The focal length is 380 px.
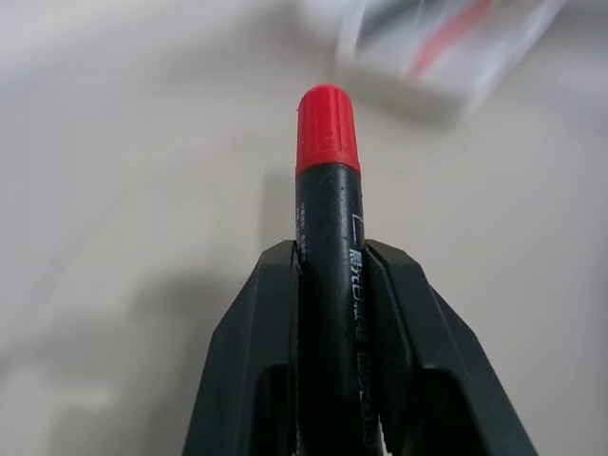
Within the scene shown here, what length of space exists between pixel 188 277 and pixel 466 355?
10.1 centimetres

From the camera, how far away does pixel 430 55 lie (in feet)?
0.716

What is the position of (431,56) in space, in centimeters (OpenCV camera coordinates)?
(7.5, -10.1, 21.7)

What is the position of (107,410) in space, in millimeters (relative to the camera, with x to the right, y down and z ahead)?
(-58, 54, 110)

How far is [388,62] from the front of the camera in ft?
0.720

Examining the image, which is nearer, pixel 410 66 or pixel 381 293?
pixel 381 293

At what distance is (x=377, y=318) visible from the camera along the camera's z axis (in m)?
0.074

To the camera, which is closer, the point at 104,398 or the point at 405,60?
the point at 104,398

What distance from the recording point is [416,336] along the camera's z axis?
2.39 inches

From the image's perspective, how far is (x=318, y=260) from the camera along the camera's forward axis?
84mm

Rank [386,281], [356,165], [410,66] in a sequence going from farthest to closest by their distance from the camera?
[410,66]
[356,165]
[386,281]

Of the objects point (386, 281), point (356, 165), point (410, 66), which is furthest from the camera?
point (410, 66)

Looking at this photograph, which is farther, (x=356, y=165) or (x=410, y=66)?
(x=410, y=66)

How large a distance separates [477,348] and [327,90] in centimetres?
8.4

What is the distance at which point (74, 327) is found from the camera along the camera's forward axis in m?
0.127

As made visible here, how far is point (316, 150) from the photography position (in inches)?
3.97

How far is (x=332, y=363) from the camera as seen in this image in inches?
2.85

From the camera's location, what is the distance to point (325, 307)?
0.254 ft

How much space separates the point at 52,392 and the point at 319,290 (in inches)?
3.77

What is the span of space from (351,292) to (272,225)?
7.4cm

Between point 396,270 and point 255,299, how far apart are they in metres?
0.028

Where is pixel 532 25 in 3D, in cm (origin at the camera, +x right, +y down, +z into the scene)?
(14.8, -13.3, 24.0)
